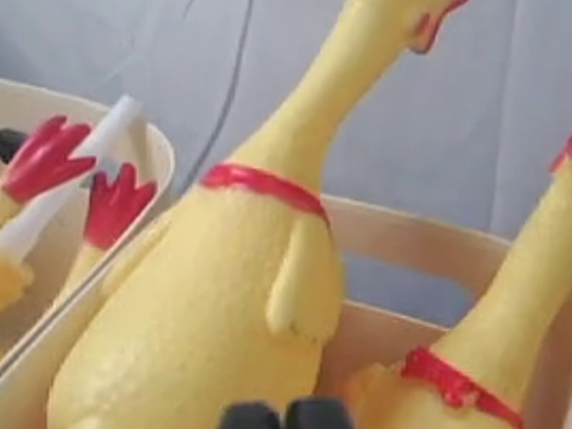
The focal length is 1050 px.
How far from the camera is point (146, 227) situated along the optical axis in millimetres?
429

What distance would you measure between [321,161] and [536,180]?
25.1 cm

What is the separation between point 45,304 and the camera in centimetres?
49.4

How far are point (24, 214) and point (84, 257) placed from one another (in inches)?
2.83

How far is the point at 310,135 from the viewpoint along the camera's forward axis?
383 mm

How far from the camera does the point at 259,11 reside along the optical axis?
0.63 meters

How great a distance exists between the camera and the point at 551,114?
572mm

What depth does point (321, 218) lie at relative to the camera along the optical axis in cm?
37.2

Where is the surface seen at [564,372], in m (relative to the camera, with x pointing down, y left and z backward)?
(0.056, -0.098, -0.373)

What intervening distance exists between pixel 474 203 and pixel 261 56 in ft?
0.52

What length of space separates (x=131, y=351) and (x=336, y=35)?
14.8cm

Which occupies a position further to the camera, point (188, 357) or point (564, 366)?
point (564, 366)

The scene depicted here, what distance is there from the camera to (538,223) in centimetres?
37.9

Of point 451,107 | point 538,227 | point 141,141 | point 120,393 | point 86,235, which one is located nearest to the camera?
point 120,393

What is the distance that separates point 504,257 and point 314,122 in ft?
0.31

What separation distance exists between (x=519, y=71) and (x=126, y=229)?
253 millimetres

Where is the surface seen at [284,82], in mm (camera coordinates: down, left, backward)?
(-82, 1, -650)

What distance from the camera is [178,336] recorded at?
33.6cm

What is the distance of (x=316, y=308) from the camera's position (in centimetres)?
35.9

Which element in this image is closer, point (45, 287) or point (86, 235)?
point (86, 235)

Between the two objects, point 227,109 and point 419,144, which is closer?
point 419,144

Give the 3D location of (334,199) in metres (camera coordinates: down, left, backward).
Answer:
(-0.006, -0.020, -0.445)

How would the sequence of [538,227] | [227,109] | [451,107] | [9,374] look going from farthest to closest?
[227,109] → [451,107] → [538,227] → [9,374]
